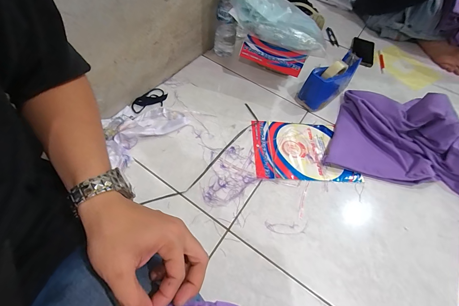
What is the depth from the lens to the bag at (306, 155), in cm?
62.7
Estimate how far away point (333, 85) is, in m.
0.688
